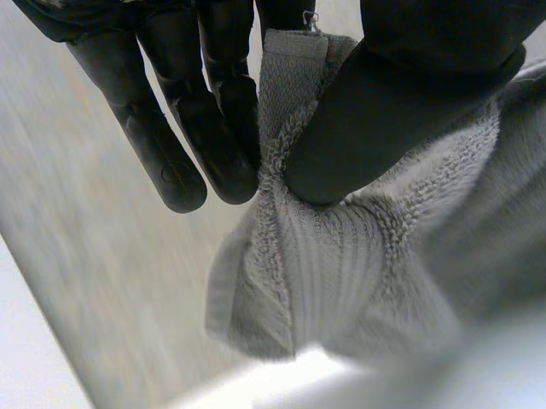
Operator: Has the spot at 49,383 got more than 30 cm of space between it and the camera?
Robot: Yes.
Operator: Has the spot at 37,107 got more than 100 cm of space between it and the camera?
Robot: No.
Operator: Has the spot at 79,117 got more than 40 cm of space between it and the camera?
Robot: Yes.
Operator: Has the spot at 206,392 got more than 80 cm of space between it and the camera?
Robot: No.
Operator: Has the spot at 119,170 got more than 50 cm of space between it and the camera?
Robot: Yes.
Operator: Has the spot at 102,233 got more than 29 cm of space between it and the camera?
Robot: Yes.
